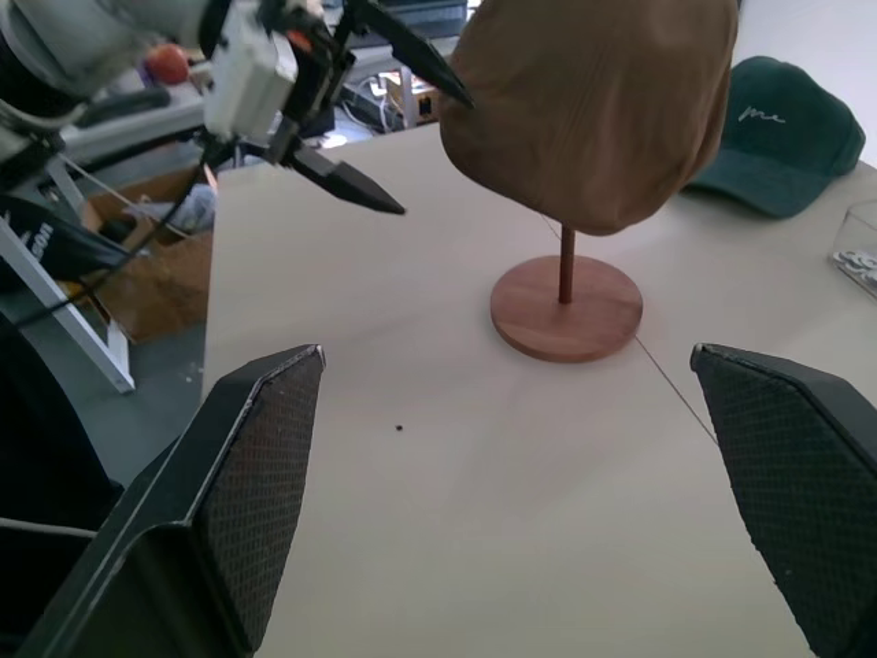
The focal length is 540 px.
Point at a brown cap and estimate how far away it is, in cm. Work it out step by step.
Location: (600, 95)
Opposite edges: (441, 117), (722, 117)
Apparent span = 722 - 441 = 281 px
True span ≈ 18.1 cm
Depth = focal length × true span / apparent span = 540 × 18.1 / 281 = 34.8 cm
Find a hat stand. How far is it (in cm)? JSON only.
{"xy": [583, 322], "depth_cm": 48.4}
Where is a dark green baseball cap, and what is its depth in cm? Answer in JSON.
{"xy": [789, 137], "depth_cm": 62.8}
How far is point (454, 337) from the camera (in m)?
0.500
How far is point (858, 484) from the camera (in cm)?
6.2
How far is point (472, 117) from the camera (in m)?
0.347
